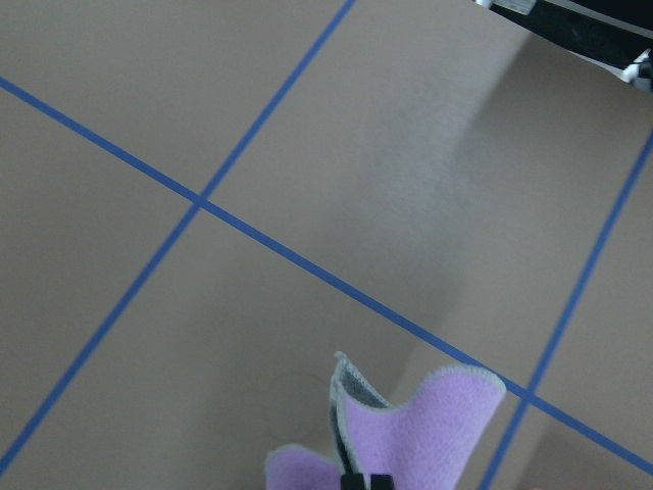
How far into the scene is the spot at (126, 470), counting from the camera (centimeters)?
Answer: Roughly 44.2 centimeters.
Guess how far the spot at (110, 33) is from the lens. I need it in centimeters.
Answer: Roughly 55.0 centimeters.
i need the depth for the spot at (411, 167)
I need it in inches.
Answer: Roughly 21.1 inches.
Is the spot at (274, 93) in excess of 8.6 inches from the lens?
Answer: Yes.
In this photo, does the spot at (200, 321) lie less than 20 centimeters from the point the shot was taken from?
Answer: No.
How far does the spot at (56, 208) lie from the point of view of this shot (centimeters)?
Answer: Roughly 49.6 centimeters.
